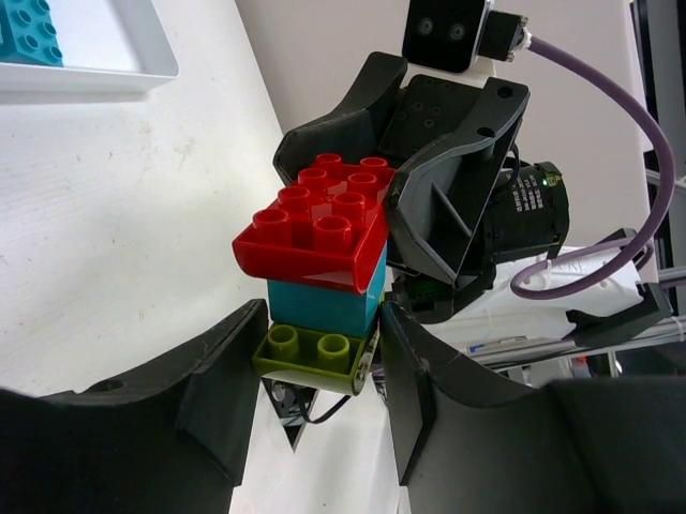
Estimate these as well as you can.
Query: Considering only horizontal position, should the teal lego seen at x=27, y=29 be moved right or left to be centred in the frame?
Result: right
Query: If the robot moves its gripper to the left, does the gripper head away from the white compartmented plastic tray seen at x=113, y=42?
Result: nope
